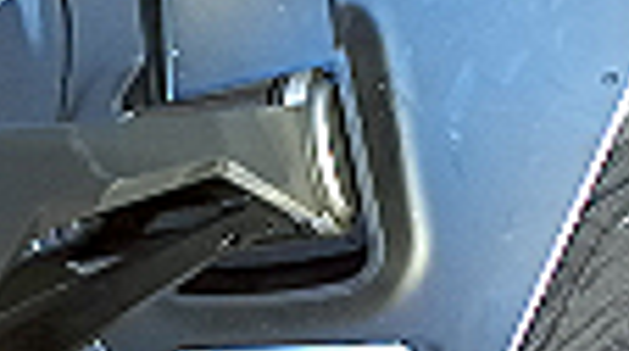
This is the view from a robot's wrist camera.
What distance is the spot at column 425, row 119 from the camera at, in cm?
It's about 39.2 centimeters away.
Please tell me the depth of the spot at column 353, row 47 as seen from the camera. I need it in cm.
40.4 centimeters.
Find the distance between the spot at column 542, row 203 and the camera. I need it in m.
I'd estimate 0.370 meters.
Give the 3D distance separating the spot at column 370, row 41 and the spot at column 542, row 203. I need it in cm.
They're about 18.5 centimeters apart.
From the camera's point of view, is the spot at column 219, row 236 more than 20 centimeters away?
yep
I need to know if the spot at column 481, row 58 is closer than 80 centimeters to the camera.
yep
